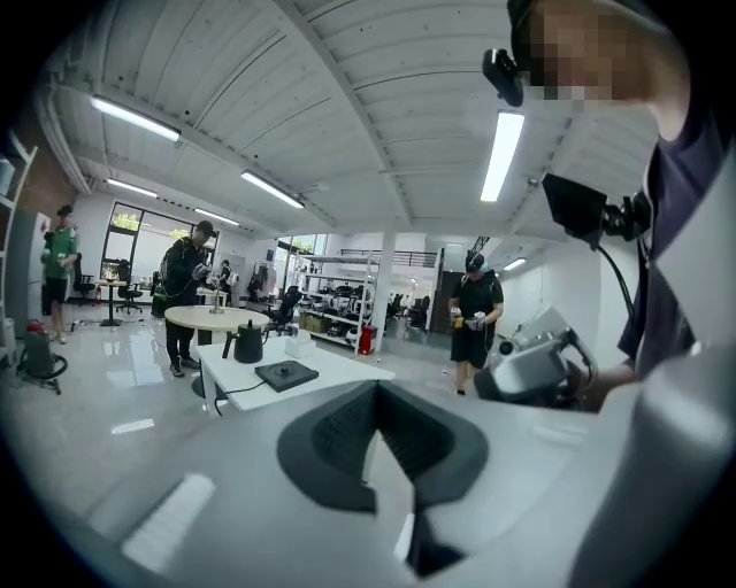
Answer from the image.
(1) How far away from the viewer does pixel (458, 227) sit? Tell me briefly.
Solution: Pixel (458, 227) sits about 3.11 m away.
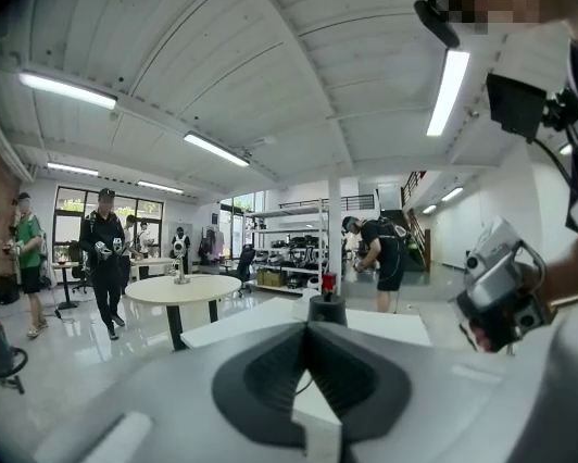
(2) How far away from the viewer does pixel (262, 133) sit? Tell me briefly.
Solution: Pixel (262, 133) sits about 2.48 m away.
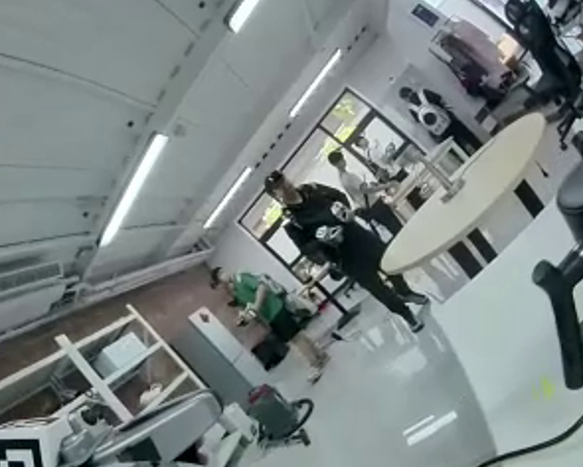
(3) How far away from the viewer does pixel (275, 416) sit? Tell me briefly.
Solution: Pixel (275, 416) sits about 2.36 m away.
